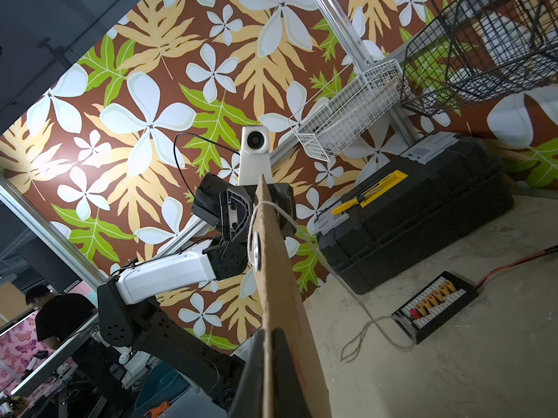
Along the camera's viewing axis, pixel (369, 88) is 70.6 cm out.
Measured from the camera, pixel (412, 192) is 52.8 cm away.
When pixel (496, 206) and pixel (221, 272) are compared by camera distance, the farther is pixel (496, 206).
